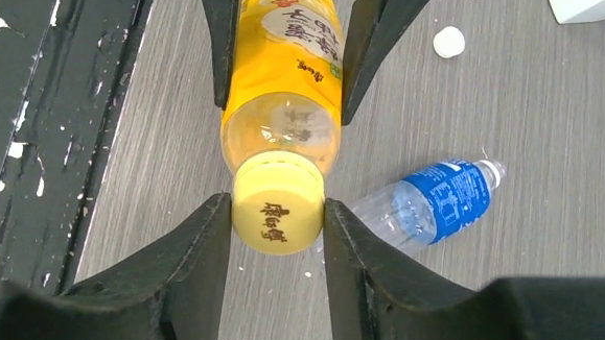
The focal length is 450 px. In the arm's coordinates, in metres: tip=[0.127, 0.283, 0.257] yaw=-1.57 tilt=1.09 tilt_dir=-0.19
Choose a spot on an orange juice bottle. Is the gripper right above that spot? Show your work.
Orange juice bottle: pixel (282, 127)
Spot straight below the gripper: (274, 206)
Offset right in the picture: about 0.007 m
Offset up in the picture: about 0.030 m
Picture right, in the arm's axes = (cos(yaw), sin(yaw)) = (cos(-1.57), sin(-1.57)) = (0.001, -1.000)
Picture up, in the arm's axes = (-sin(yaw), cos(yaw)) = (1.000, 0.001)
Move = offset right * picture right + offset up * picture up = 0.007 * (0.001, -1.000) + 0.030 * (1.000, 0.001) = (0.030, -0.007) m
New position = tip + move = (0.127, 0.283) + (0.030, -0.007) = (0.157, 0.276) m
Distance to move = sqrt(0.030^2 + (-0.007)^2) = 0.031 m
Lined up (within 0.02 m)? 0.031 >= 0.02, so no
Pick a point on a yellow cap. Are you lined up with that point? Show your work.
Yellow cap: pixel (279, 180)
Spot straight below the gripper: (274, 206)
Offset right in the picture: about -0.002 m
Offset up in the picture: about 0.007 m
Picture right, in the arm's axes = (cos(yaw), sin(yaw)) = (cos(-1.57), sin(-1.57)) = (0.001, -1.000)
Picture up, in the arm's axes = (-sin(yaw), cos(yaw)) = (1.000, 0.001)
Move = offset right * picture right + offset up * picture up = -0.002 * (0.001, -1.000) + 0.007 * (1.000, 0.001) = (0.007, 0.002) m
New position = tip + move = (0.127, 0.283) + (0.007, 0.002) = (0.134, 0.285) m
Distance to move = sqrt(0.007^2 + 0.002^2) = 0.007 m
Lined up (within 0.02 m)? 0.007 < 0.02, so yes
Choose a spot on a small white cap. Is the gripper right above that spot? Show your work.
Small white cap: pixel (448, 42)
Spot straight below the gripper: (274, 206)
Offset right in the picture: about 0.272 m
Offset up in the picture: about 0.196 m
Picture right, in the arm's axes = (cos(yaw), sin(yaw)) = (cos(-1.57), sin(-1.57)) = (0.001, -1.000)
Picture up, in the arm's axes = (-sin(yaw), cos(yaw)) = (1.000, 0.001)
Move = offset right * picture right + offset up * picture up = 0.272 * (0.001, -1.000) + 0.196 * (1.000, 0.001) = (0.196, -0.272) m
New position = tip + move = (0.127, 0.283) + (0.196, -0.272) = (0.323, 0.011) m
Distance to move = sqrt(0.196^2 + (-0.272)^2) = 0.335 m
Lined up (within 0.02 m)? 0.335 >= 0.02, so no
